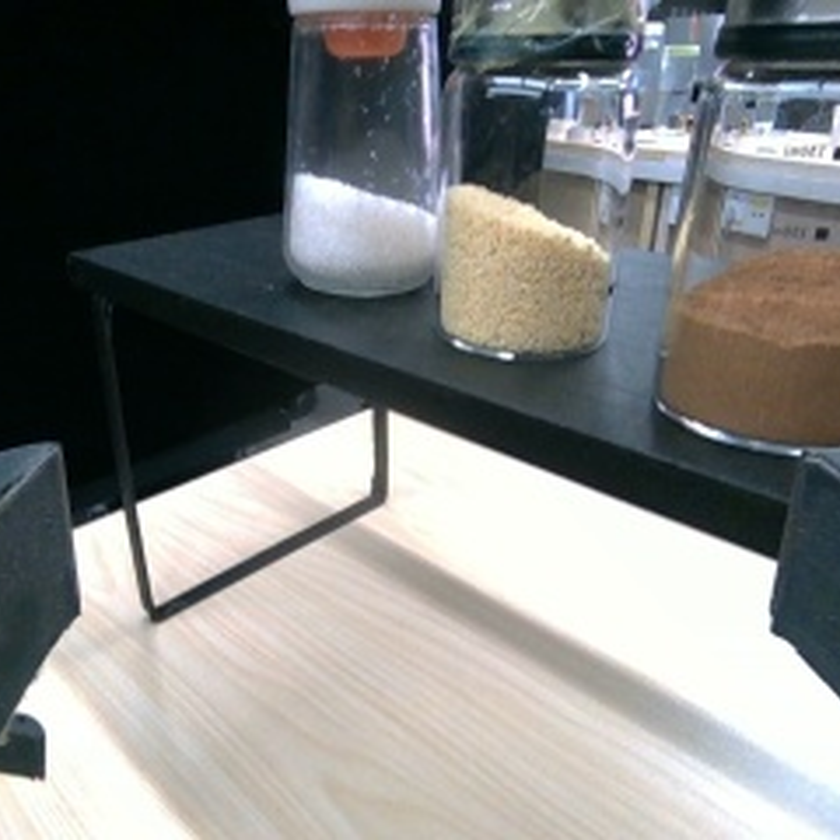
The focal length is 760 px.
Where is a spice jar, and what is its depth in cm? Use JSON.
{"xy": [537, 96], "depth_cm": 21.0}
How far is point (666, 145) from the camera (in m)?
1.681
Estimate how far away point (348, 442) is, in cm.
66.3
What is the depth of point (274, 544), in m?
0.524
